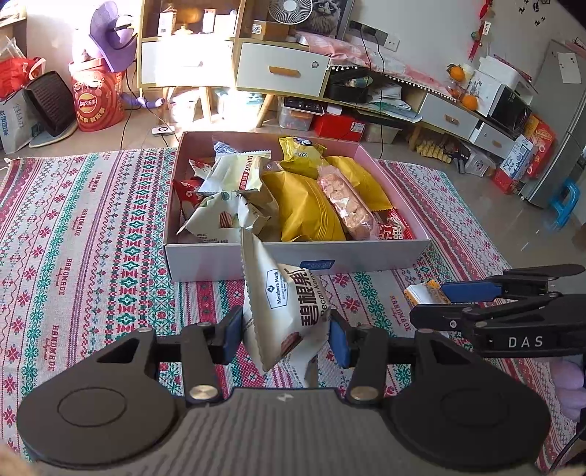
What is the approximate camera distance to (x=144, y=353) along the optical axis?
0.245ft

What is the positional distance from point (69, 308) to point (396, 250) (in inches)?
11.90

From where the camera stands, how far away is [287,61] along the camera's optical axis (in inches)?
35.14

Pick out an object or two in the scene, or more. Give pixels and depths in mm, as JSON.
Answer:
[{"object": "white pecan-kernel packet", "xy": [283, 312], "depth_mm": 124}, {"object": "white cabinet", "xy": [175, 63], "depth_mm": 807}, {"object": "shallow white cardboard box", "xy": [293, 255], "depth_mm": 218}]

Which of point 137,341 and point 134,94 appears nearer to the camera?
point 137,341

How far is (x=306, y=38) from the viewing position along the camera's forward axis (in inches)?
34.39

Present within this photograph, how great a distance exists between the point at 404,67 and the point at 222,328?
1422 mm

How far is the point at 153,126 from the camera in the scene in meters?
0.978

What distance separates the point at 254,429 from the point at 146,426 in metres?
0.023

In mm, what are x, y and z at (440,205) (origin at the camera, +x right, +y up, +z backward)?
(263, 77, -404)

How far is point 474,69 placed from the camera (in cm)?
110.4

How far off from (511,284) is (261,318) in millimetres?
205

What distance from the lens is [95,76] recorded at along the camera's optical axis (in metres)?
0.747

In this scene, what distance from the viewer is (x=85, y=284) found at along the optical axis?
19.3cm

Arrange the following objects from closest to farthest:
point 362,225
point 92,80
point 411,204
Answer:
point 362,225, point 411,204, point 92,80

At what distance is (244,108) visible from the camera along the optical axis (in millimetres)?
1093

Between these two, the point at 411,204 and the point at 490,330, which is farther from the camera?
the point at 411,204

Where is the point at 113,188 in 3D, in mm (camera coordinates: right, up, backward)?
(-204, 74, -273)
